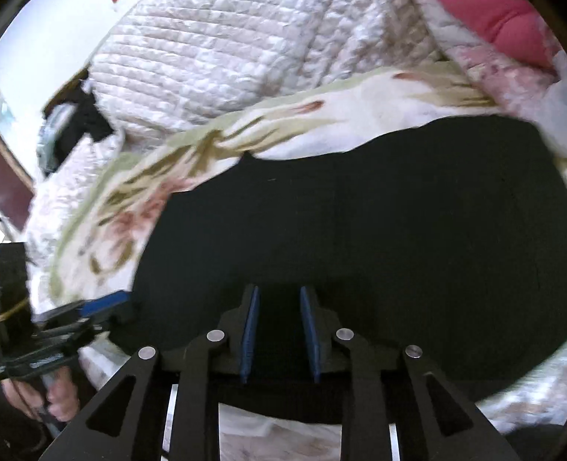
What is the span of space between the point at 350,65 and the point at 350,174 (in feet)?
1.154

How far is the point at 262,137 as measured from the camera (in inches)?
11.59

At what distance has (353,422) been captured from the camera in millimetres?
41

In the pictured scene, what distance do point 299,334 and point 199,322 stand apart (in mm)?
75

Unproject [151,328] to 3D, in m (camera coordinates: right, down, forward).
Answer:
(-0.112, 0.083, 0.157)

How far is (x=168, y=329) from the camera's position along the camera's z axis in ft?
0.493

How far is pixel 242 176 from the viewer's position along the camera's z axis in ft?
0.729

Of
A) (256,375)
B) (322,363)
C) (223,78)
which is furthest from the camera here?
(223,78)

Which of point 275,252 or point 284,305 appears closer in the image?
point 284,305

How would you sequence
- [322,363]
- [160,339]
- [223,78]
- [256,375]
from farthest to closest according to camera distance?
[223,78]
[160,339]
[256,375]
[322,363]

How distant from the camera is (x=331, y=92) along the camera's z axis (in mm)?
329

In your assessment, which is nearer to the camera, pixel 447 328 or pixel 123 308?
pixel 447 328

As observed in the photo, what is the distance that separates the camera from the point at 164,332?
15.0cm

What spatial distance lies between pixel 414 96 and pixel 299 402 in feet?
1.035

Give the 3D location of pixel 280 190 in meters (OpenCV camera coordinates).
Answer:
(-0.002, -0.033, 0.186)

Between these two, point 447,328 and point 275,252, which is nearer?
point 447,328

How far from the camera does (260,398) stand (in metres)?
0.103

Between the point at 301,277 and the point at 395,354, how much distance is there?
2.98 inches

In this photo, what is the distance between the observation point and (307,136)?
0.249 metres

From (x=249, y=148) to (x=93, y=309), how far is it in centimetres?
27.2

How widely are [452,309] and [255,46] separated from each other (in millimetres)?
512

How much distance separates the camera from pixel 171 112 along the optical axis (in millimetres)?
476

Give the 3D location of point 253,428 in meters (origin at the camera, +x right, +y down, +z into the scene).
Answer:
(-0.017, 0.121, 0.099)
